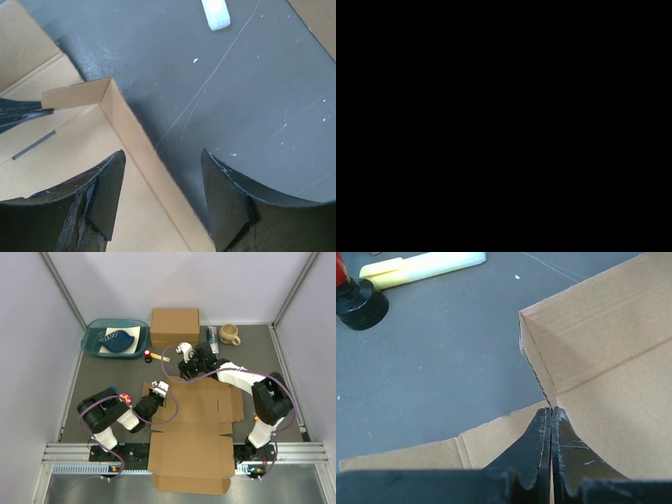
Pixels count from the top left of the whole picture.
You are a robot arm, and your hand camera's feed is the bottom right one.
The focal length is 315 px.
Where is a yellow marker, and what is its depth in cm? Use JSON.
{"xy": [425, 263], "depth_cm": 27.6}
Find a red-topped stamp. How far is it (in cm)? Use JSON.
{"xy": [337, 271], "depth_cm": 23.1}
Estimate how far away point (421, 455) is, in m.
0.176
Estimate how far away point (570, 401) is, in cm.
19.8
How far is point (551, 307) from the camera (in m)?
0.177
